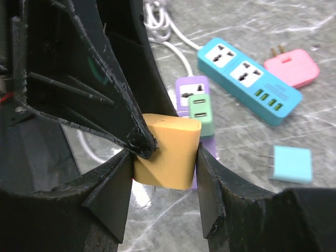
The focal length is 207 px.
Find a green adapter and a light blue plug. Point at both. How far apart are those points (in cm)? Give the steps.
Green adapter: at (200, 107), depth ≈ 23.3 cm
Light blue plug: at (291, 164), depth ≈ 24.5 cm
Difference in the image plane ≈ 12.9 cm
Depth difference = 24.5 − 23.3 = 1.2 cm
Straight-line distance = √(difference in the image plane² + depth difference²) = √(12.9² + 1.2²) = 13.0 cm
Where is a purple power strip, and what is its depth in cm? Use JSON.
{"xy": [190, 86], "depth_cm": 29.8}
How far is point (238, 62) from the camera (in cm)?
30.2
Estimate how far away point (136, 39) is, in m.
0.136
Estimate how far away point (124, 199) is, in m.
0.115
